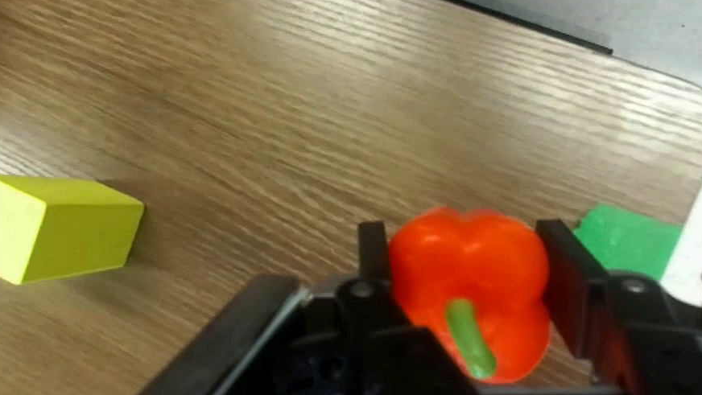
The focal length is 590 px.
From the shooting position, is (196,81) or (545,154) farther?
(196,81)

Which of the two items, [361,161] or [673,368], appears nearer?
[673,368]

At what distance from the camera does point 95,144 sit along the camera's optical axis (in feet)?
0.882

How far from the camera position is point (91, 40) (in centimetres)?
27.1

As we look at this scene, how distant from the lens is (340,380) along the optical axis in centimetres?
12.0

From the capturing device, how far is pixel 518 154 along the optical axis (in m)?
0.225

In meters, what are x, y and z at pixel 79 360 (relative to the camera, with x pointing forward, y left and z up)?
(0.267, 0.121, -0.073)

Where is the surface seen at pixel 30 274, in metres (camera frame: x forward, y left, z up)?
(0.207, 0.111, -0.027)

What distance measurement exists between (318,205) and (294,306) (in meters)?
0.126

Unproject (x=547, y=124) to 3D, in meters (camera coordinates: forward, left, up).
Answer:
(0.223, -0.075, 0.028)

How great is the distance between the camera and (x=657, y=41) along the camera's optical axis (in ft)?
2.732

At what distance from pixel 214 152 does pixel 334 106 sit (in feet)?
0.184

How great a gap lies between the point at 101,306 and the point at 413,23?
182 millimetres

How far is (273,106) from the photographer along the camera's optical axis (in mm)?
250

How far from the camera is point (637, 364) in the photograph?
9.4cm

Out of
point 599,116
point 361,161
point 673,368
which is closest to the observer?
point 673,368

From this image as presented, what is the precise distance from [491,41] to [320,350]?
159 millimetres

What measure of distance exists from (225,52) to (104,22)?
62 millimetres

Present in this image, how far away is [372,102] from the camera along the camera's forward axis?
0.240m

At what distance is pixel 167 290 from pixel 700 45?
83.9cm

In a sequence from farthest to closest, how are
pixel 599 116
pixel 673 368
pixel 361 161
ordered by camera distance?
pixel 361 161, pixel 599 116, pixel 673 368

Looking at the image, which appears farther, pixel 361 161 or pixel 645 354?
pixel 361 161

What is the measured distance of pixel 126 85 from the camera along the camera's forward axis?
0.266m
